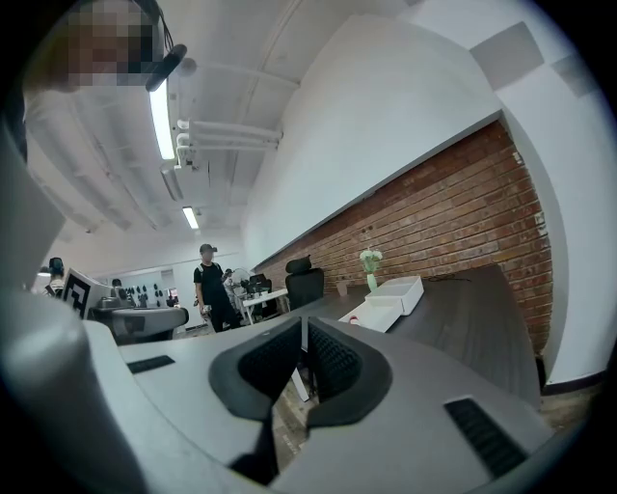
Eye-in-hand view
Tell me: the green vase located at (373, 284) or pixel (364, 284), which is nearer the camera?
A. pixel (364, 284)
B. the green vase located at (373, 284)
B
depth check: pixel (214, 242) vs pixel (432, 264), which is farther
A. pixel (432, 264)
B. pixel (214, 242)
B
Pixel (414, 231) — depth?
A. 3.9ft
B. 2.7ft
C. 5.5ft
D. 7.9ft
B
3ft: is pixel (309, 284) farther than that from the camera?
A. Yes
B. No
A
What's the z-distance of pixel (221, 205) from the camera?
A. 11.8ft
B. 5.2ft
C. 7.8ft
A
